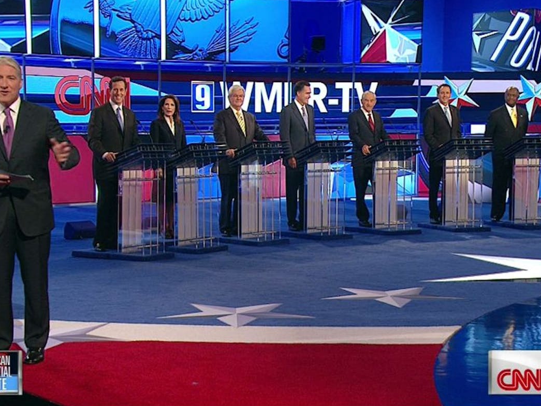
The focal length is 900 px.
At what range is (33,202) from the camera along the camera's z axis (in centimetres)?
409

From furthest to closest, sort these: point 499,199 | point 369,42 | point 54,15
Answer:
point 369,42 → point 54,15 → point 499,199

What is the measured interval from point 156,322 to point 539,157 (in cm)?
642

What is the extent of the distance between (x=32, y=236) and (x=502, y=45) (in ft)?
46.2

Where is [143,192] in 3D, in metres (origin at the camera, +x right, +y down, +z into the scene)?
(-1.08, -0.09, 7.66)

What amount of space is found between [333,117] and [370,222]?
4.28 metres

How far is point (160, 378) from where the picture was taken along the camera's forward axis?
3.92 metres

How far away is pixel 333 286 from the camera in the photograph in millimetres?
6433

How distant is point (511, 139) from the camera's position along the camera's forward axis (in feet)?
35.1

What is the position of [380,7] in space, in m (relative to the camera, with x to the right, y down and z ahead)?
(1.83, -3.27, 15.17)

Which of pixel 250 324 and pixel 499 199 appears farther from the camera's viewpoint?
pixel 499 199

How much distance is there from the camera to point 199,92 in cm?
1380

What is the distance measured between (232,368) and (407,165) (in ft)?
19.7

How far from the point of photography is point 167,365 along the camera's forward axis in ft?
13.6

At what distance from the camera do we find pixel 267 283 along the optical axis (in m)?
6.56

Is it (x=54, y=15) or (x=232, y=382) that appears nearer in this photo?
(x=232, y=382)

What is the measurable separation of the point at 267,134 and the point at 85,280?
26.1ft

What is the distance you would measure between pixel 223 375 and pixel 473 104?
12.0m

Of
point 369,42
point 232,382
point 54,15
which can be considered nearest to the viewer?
point 232,382

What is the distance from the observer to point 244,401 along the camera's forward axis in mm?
3592

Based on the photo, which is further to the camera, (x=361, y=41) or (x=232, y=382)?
(x=361, y=41)

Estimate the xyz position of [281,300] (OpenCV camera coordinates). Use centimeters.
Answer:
(7, 63, 590)

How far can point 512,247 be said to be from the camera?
8.80 meters
